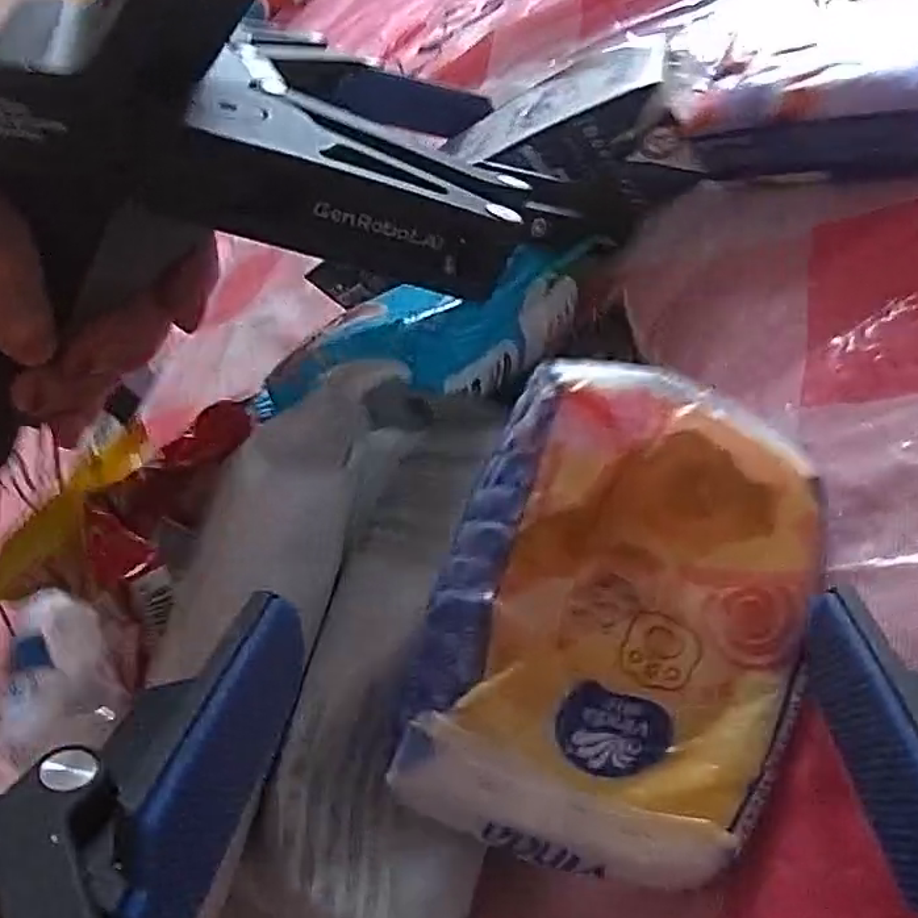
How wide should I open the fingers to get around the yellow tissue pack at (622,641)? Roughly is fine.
0.06 m
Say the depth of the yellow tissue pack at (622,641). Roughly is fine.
0.11 m
